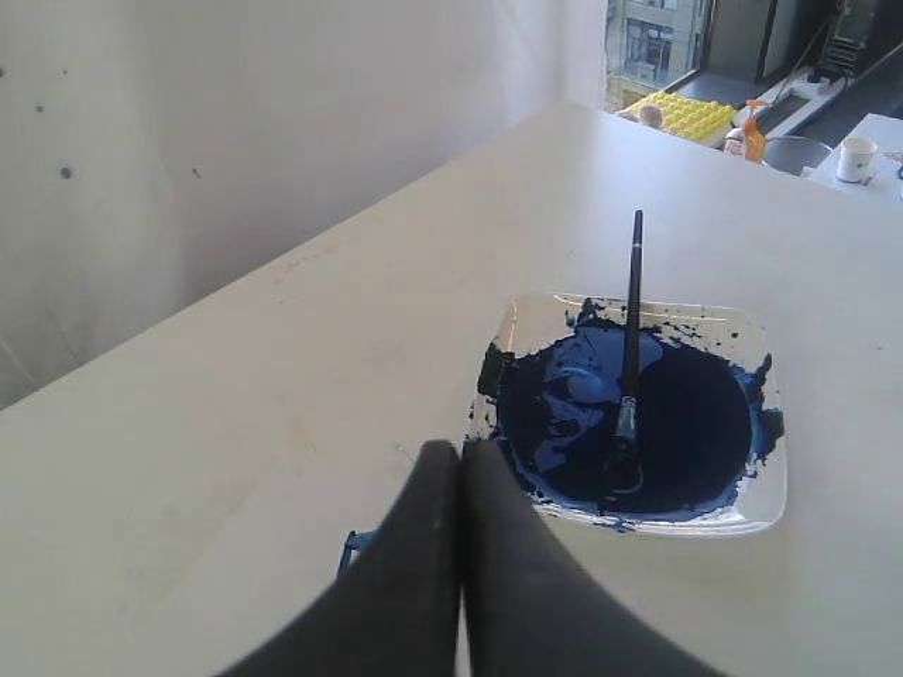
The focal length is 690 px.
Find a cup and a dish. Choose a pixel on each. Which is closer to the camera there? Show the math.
Cup: at (857, 158), depth ≈ 162.1 cm
Dish: at (762, 487), depth ≈ 49.4 cm
Comparison: 49.4 < 162.1
Answer: dish
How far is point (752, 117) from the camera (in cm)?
205.8
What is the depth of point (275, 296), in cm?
74.4
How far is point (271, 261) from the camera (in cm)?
79.7
